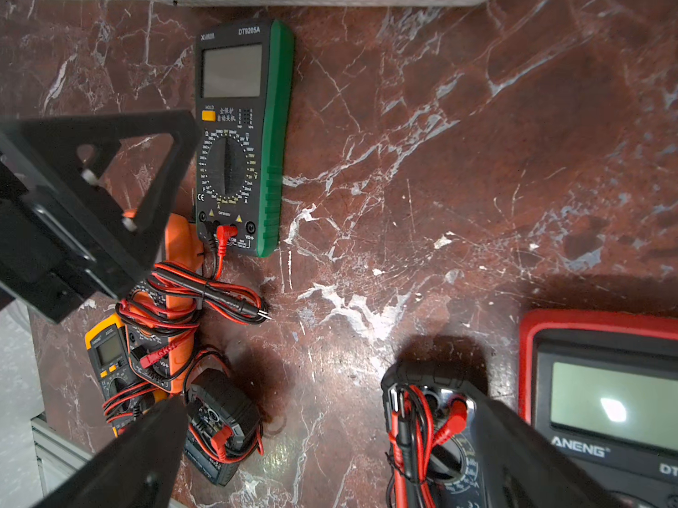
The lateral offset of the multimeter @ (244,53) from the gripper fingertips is 0.065 metres left.
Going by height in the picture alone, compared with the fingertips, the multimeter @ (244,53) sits higher.
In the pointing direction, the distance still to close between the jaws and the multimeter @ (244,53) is 0.204 metres.
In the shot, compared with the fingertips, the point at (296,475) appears lower.
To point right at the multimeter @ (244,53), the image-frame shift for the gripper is up.
